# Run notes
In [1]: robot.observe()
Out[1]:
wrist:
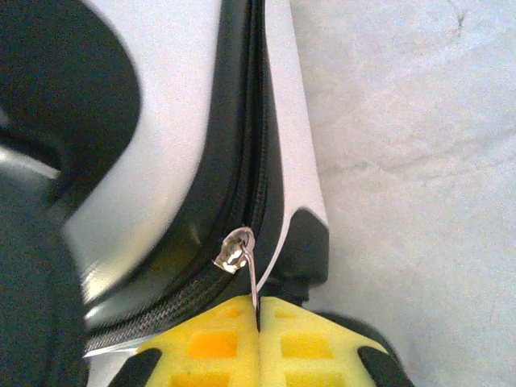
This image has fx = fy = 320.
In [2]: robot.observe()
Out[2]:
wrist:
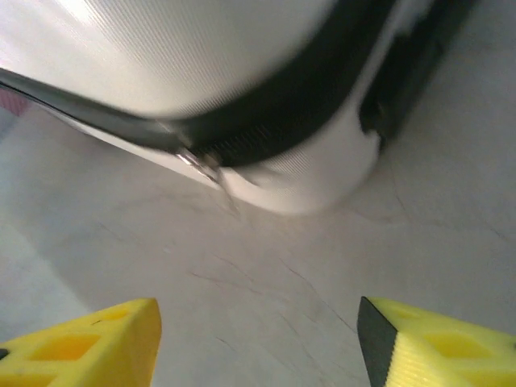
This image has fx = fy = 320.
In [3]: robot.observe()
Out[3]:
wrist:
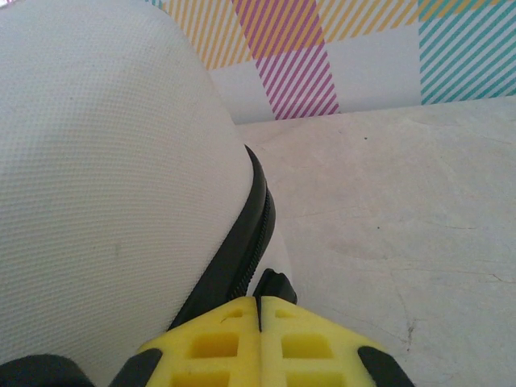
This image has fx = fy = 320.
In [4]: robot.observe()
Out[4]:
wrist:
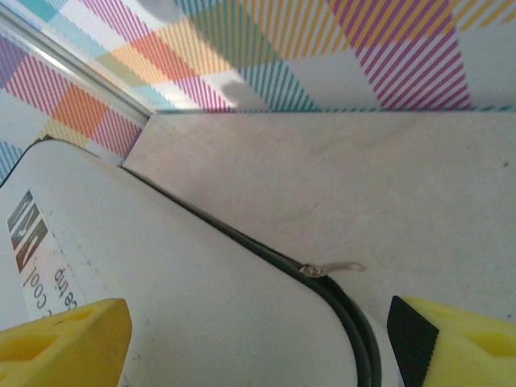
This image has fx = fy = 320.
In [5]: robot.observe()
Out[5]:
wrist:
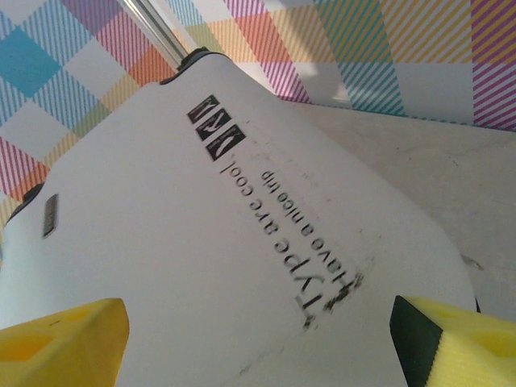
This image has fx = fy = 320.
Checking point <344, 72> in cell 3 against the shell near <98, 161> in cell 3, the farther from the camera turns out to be point <344, 72> in cell 3.
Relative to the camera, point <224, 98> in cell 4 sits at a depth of 0.514 metres.
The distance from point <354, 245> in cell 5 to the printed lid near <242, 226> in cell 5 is 0.059 metres.
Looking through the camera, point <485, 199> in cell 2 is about 0.160 metres away.
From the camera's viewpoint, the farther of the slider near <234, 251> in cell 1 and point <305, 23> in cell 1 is point <305, 23> in cell 1.
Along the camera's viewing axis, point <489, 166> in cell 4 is 0.252 metres out.
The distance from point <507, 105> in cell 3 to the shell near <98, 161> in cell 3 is 0.341 metres.
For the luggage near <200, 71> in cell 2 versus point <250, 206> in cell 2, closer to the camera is the luggage near <200, 71> in cell 2.
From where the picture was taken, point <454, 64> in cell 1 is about 0.188 metres away.
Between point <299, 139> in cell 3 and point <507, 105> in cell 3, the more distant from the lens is point <299, 139> in cell 3.
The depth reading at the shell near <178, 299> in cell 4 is 0.119 metres.
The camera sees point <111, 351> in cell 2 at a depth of 0.064 metres.
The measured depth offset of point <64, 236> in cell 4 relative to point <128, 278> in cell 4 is 0.034 metres.
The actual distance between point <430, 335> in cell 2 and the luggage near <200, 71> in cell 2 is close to 0.087 metres.
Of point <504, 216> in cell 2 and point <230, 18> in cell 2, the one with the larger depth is point <504, 216> in cell 2.
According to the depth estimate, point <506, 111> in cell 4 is 0.262 metres from the camera.
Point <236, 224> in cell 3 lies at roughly 0.122 metres from the camera.
